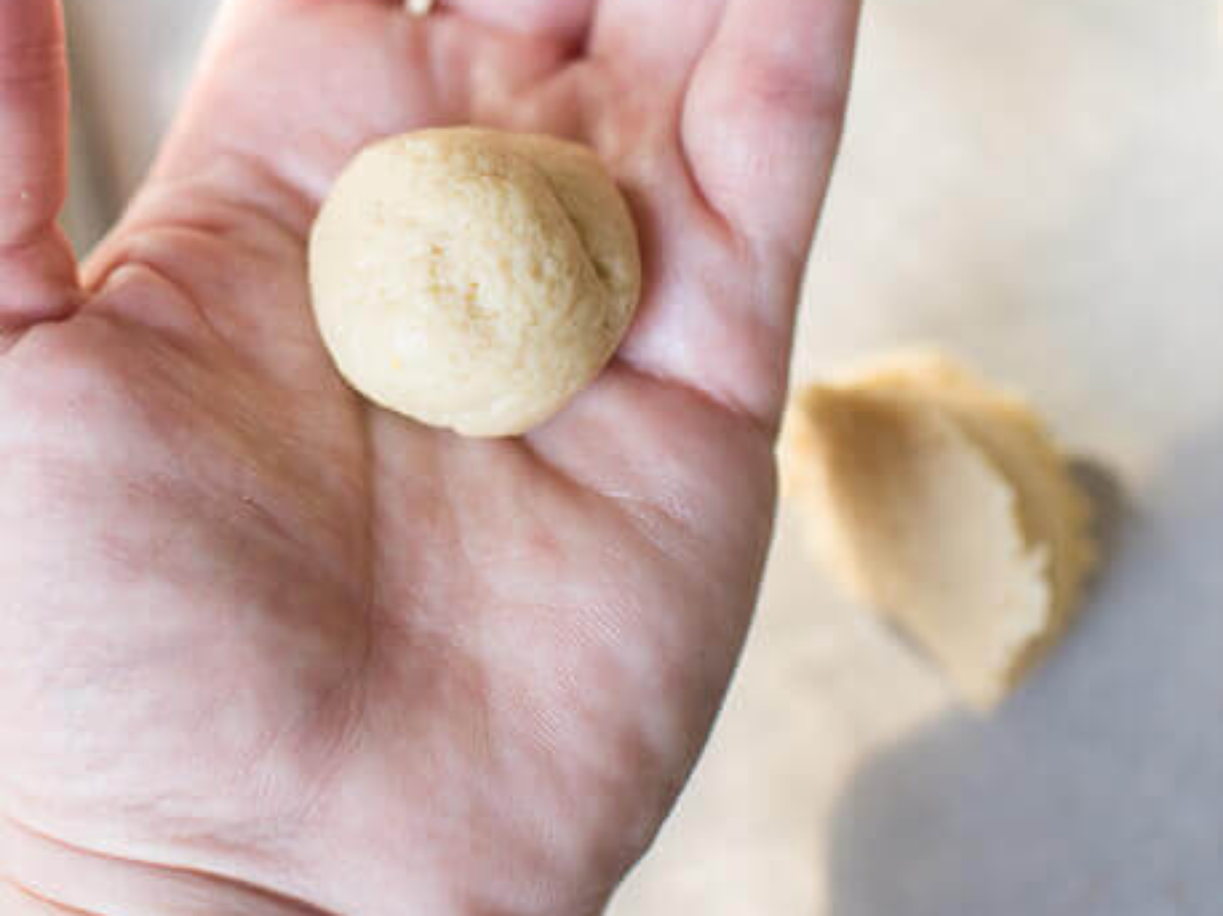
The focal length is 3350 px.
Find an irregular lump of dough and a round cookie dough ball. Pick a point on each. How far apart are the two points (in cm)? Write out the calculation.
Irregular lump of dough: pixel (943, 511), depth ≈ 40.4 cm
Round cookie dough ball: pixel (473, 276), depth ≈ 35.1 cm
Offset in the image plane ≈ 6.7 cm
Depth offset = 40.4 - 35.1 = 5.3 cm
Total distance = √(offset in the image plane² + depth offset²) = √(6.7² + 5.3²) = 8.5 cm
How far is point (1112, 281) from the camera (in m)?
0.430
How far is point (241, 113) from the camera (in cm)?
38.1
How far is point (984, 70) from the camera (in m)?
0.437
